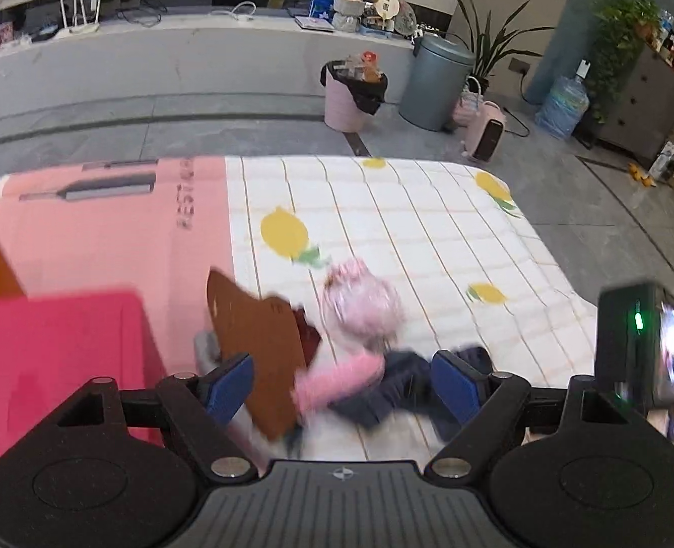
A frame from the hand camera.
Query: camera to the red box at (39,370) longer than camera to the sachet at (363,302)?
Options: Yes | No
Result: No
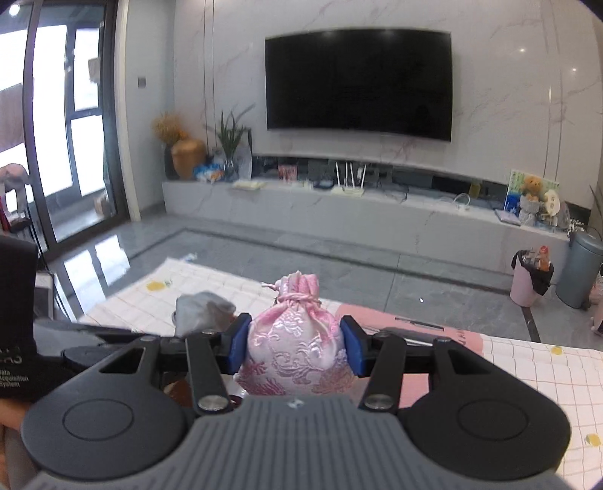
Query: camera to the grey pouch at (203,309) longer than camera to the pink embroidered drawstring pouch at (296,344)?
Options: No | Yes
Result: Yes
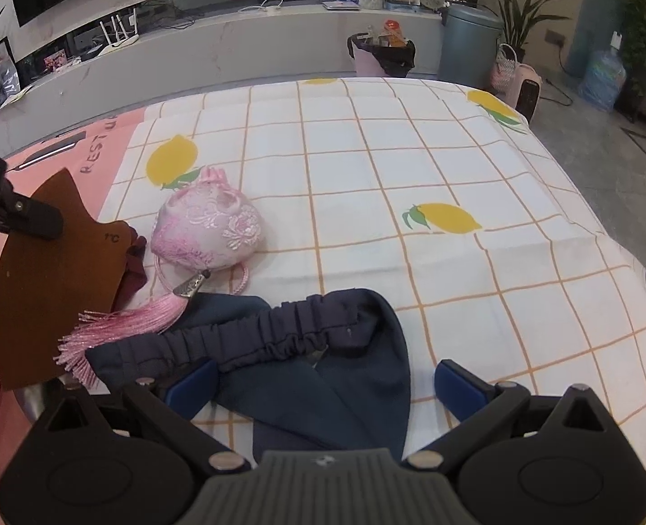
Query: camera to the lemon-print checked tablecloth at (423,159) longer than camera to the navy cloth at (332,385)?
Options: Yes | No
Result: Yes
